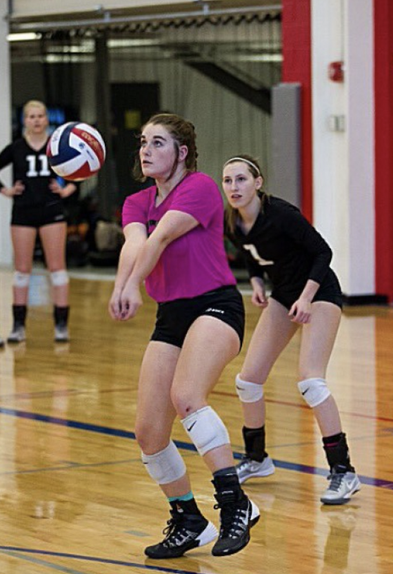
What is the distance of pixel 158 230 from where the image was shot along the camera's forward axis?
9.22 m

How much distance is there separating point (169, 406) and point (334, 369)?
9388mm

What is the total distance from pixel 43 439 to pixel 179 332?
4772mm

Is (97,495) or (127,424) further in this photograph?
(127,424)

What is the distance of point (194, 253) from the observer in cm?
946

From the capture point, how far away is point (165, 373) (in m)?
9.51

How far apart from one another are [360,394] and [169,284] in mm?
7361

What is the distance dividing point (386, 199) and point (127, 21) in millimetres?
7196

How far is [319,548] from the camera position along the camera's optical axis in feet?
32.5

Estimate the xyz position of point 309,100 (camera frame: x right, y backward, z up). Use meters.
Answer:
(1.17, -27.04, 1.93)

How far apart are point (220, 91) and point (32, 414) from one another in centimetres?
1793

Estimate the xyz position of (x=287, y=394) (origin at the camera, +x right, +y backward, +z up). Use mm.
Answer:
(593, -17046, -703)

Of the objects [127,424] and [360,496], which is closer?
[360,496]

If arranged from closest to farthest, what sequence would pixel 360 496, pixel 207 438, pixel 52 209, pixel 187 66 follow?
pixel 207 438 → pixel 360 496 → pixel 52 209 → pixel 187 66

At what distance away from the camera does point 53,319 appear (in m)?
25.7

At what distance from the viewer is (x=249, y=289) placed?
29798mm

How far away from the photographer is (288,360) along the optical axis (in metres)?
20.1

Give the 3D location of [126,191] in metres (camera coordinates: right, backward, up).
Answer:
(-0.97, -36.28, 1.32)

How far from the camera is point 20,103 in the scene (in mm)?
41252

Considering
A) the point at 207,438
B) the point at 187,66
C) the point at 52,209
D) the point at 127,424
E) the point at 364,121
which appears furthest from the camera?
the point at 187,66

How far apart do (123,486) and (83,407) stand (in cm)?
421

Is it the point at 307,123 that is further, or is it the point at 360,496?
the point at 307,123

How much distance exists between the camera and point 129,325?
80.4 ft
